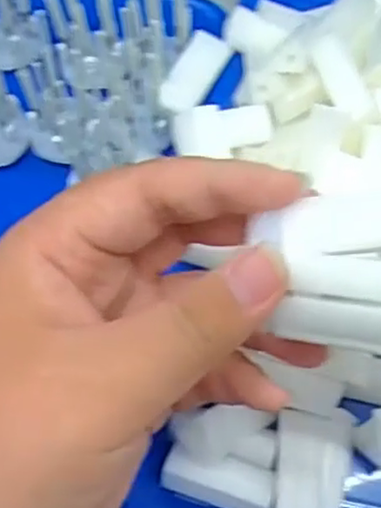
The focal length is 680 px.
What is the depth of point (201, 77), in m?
0.334
